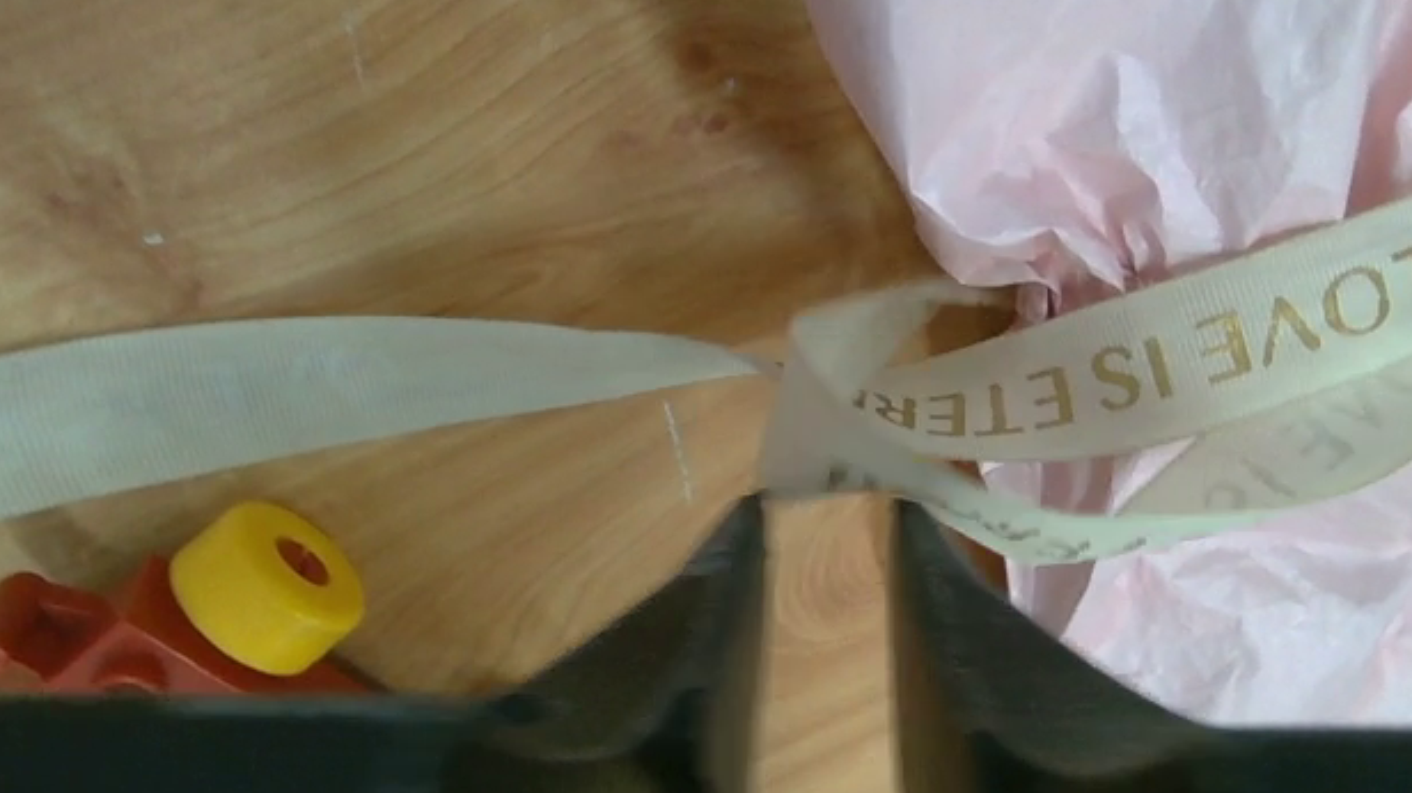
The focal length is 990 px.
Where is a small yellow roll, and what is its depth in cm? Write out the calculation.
Location: (264, 574)
Endpoints: (215, 523), (322, 655)
Apparent size = √((322 - 215)² + (655 - 523)²) = 170 px
Actual size ≈ 2.6 cm
Depth = focal length · actual size / apparent size = 990 · 2.6 / 170 = 15.1 cm
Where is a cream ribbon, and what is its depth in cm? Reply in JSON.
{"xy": [1337, 342], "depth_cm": 15.2}
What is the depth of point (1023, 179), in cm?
14.0
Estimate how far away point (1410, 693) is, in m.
0.23
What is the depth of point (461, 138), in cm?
15.8
